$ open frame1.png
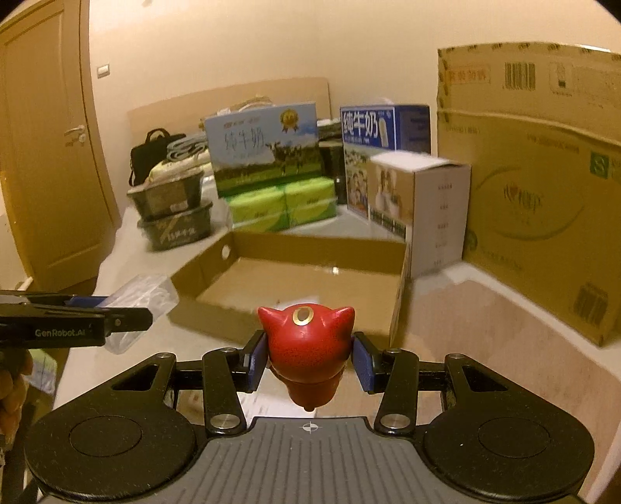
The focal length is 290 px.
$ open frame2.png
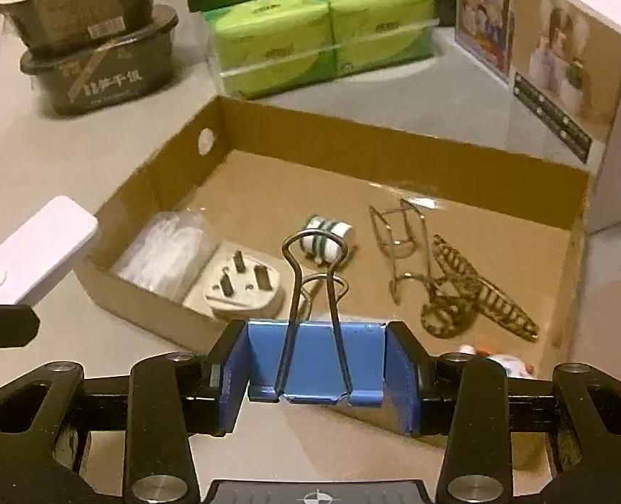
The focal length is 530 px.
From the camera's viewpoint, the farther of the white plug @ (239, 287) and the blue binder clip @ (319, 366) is the white plug.
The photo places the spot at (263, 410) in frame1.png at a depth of 0.263 metres.
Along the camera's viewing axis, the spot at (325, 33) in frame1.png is 1.481 metres out.
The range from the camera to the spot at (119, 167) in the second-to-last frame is 1.437 metres.
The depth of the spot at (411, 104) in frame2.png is 0.559 metres.
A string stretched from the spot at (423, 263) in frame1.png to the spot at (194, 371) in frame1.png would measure 0.444 metres.
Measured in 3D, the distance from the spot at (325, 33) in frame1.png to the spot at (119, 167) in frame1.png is 1.608 metres.
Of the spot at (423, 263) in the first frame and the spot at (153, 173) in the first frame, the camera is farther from the spot at (153, 173) in the first frame.
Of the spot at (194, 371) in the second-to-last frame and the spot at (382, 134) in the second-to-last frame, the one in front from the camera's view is the spot at (194, 371) in the second-to-last frame.
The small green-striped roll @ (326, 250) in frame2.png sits 0.398 metres from the camera.
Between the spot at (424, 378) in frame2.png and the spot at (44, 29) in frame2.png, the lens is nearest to the spot at (424, 378) in frame2.png.
